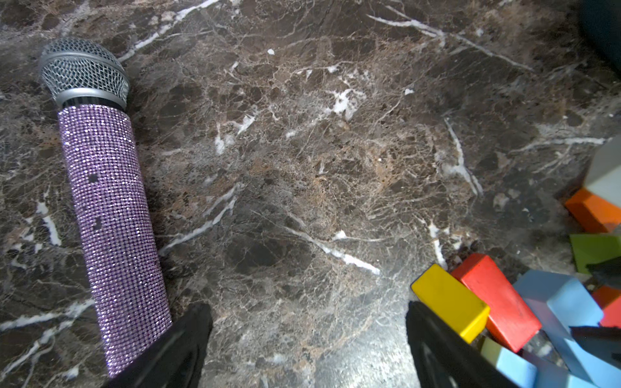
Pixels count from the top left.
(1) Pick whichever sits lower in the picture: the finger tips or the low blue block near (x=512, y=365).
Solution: The low blue block near (x=512, y=365) is lower in the picture.
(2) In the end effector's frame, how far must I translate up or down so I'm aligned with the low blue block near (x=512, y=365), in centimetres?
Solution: You'd move 8.7cm down.
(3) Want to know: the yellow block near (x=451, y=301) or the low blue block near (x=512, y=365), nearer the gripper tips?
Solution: The yellow block, it's closer.
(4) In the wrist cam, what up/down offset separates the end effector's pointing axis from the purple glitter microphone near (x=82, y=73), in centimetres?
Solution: Nudge it 8.6cm up.
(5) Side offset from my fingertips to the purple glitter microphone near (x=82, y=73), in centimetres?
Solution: From here, 15.6cm to the left.
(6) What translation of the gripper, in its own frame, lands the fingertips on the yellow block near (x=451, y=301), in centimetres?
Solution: It's 10.6cm to the right, 5.2cm down and 4.4cm forward.
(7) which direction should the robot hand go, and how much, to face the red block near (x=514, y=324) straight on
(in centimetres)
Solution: Translate 15.4cm to the right and 6.8cm down.
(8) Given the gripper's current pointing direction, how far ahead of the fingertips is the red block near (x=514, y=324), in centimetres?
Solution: Around 3.8cm forward.
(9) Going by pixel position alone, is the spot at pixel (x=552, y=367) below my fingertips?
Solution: Yes.
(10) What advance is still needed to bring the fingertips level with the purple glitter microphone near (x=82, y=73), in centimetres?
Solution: Close to 10.7cm.
